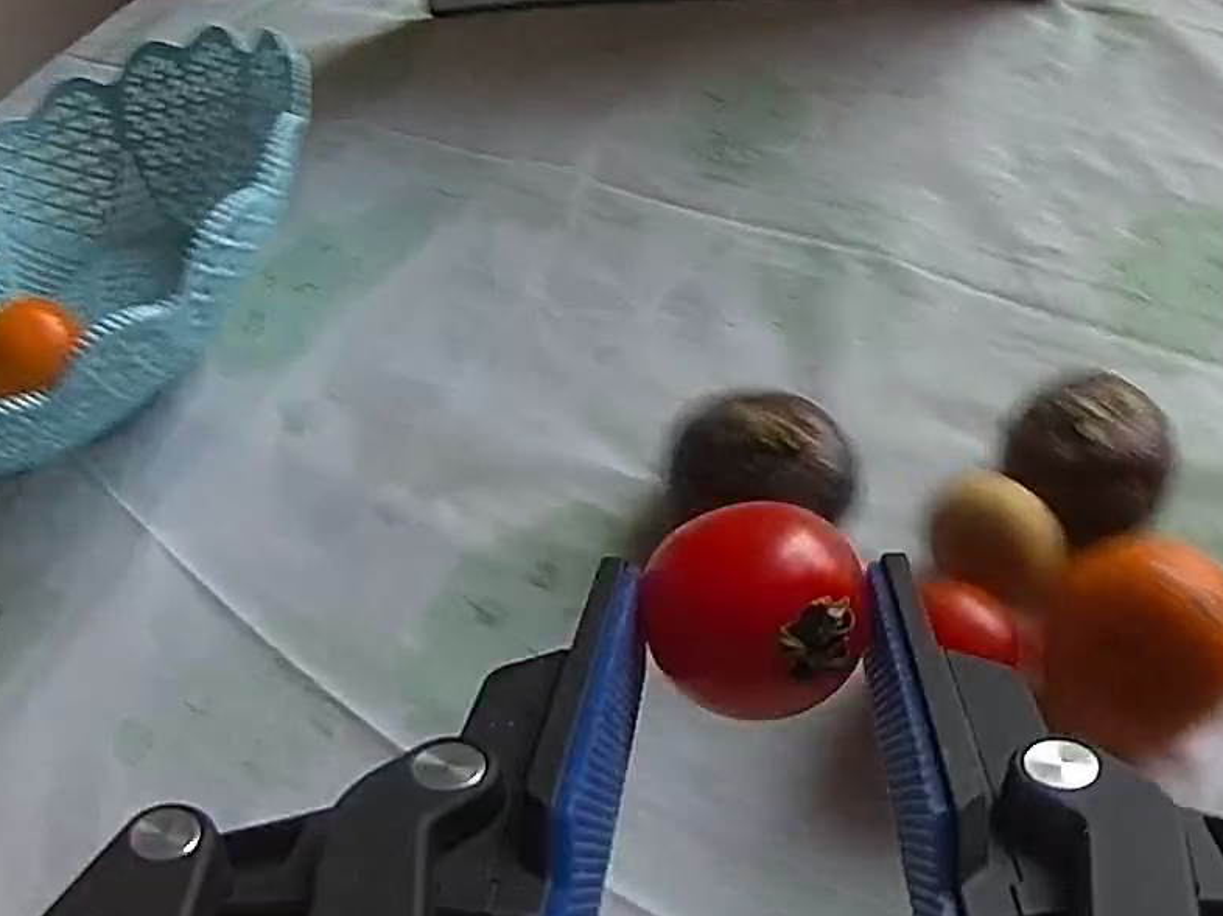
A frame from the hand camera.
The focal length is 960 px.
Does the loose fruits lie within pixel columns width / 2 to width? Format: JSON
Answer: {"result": "yes"}
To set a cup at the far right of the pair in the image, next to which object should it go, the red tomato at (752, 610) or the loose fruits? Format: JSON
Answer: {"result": "the loose fruits"}
